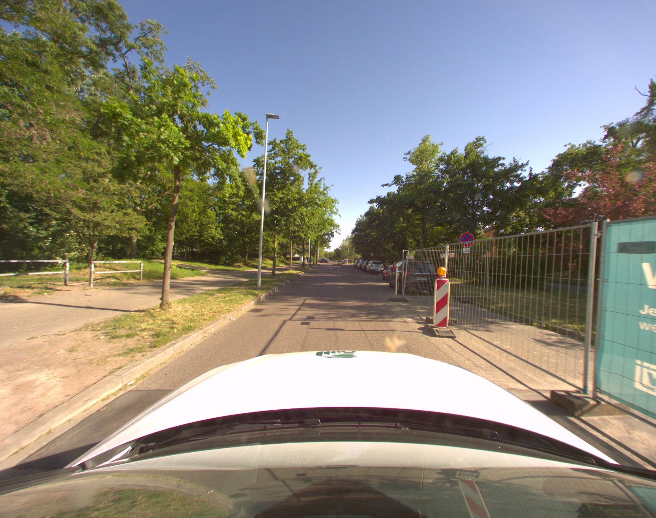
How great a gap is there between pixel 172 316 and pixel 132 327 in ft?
2.87

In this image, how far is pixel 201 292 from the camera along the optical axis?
402 inches

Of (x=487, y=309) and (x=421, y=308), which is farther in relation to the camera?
(x=487, y=309)

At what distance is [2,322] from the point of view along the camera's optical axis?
4.93 meters

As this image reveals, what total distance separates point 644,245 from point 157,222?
3830 centimetres

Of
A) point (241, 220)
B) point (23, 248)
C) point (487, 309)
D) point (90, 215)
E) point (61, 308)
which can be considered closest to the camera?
point (61, 308)

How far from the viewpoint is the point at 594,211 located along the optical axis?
262 inches

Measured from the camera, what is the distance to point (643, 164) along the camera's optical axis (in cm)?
628

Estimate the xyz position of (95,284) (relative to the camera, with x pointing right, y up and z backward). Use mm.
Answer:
(-9803, -1110, -10141)

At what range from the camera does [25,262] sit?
27.4 ft

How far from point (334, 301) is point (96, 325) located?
6.48 m

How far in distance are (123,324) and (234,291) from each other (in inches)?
206

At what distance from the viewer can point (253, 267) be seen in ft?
104

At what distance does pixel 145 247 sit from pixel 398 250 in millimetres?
27688

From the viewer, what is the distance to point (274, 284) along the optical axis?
13066mm

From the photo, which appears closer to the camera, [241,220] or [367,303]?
[367,303]

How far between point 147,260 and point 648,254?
22425 millimetres

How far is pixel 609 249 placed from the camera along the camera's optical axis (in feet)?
8.39

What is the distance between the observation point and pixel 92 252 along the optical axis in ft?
51.4

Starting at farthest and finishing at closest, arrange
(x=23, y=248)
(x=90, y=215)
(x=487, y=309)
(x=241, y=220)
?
(x=241, y=220)
(x=23, y=248)
(x=90, y=215)
(x=487, y=309)

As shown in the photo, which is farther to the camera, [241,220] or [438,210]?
[241,220]

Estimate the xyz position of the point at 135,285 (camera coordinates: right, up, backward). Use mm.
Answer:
(-8730, -1204, -10869)

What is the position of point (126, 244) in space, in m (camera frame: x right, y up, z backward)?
(-15.77, 0.97, -18.76)
